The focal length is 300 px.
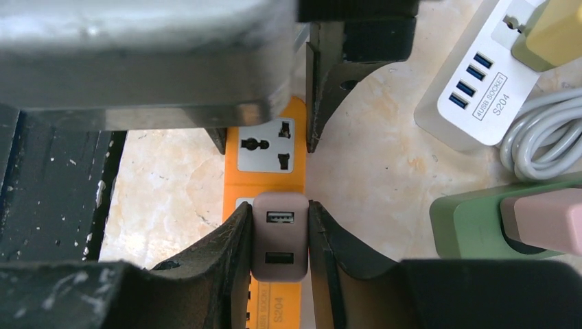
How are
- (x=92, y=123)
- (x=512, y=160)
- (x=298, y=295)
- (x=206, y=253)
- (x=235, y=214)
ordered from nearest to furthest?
(x=92, y=123) → (x=206, y=253) → (x=235, y=214) → (x=298, y=295) → (x=512, y=160)

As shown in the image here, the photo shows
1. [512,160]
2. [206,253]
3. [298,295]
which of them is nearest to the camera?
[206,253]

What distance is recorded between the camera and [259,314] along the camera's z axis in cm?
17.5

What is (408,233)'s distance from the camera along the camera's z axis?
0.696 ft

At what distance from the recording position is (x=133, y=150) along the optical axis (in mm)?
208

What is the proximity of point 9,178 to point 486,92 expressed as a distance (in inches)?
12.64

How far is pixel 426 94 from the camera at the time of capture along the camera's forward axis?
0.696 feet

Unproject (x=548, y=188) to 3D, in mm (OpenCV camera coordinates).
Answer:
(163, 14, 186)

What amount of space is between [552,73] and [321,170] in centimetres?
18.9

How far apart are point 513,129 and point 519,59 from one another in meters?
0.045

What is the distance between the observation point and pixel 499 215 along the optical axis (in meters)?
0.186

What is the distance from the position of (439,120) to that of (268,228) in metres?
0.136

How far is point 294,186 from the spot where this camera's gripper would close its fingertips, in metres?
0.032

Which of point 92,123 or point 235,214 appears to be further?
point 235,214

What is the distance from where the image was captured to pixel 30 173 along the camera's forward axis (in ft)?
0.660

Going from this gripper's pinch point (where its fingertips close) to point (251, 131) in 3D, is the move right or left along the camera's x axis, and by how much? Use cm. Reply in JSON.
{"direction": "left", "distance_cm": 2.0}

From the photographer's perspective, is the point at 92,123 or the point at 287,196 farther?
the point at 287,196

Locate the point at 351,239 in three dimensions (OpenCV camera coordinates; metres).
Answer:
(0.019, 0.023, 0.094)

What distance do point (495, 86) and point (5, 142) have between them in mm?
325

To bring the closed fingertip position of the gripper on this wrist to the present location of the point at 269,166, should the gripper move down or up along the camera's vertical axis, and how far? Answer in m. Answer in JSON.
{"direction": "up", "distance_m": 0.020}

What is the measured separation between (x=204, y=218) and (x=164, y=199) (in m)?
0.031

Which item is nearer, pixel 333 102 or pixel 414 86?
pixel 333 102

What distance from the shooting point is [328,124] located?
21.3 cm

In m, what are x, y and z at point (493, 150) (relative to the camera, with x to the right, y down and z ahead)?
(0.149, -0.012, 0.217)

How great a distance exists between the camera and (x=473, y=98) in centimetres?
18.6

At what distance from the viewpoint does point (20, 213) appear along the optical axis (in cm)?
20.0

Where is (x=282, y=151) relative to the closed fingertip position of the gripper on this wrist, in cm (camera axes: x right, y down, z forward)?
(-0.1, -2.9, 3.1)
